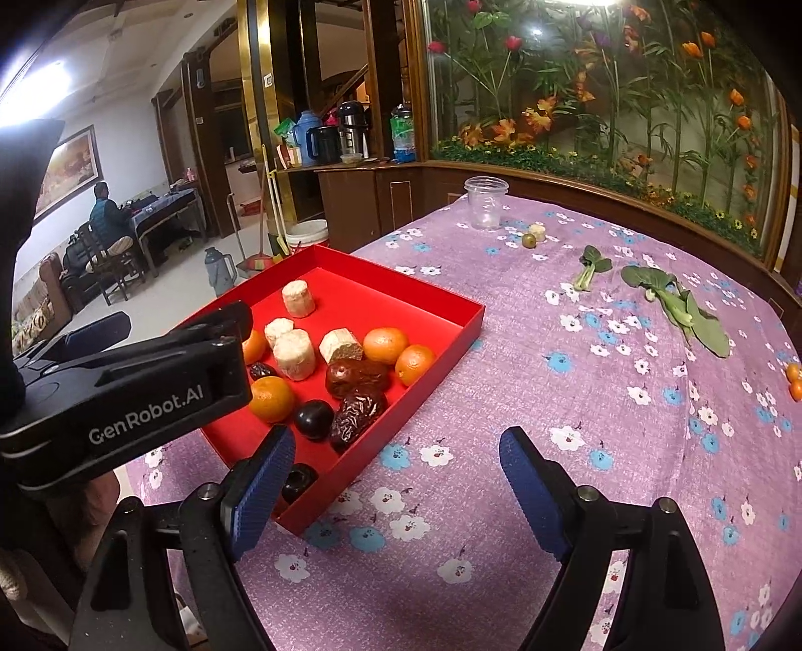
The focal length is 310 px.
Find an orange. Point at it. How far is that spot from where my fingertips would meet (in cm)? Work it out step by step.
Where the fingertips would meet: at (398, 430), depth ≈ 12.9 cm
Orange: at (413, 362), depth ≈ 22.3 cm
Forward = object depth − fingertip depth = 22.3 − 12.9 = 9.4 cm
Right of the fingertips ≈ 1.2 cm
Down from the fingertips ≈ -2.4 cm
Distance = √(forward² + right² + down²) = √(9.4² + 1.2² + (-2.4)²) = 9.8 cm
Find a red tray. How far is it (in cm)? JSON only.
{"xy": [357, 295], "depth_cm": 33.8}
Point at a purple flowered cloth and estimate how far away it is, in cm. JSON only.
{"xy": [427, 555], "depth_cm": 14.5}
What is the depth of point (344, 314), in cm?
31.3
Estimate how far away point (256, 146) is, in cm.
173.7
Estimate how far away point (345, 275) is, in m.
0.362
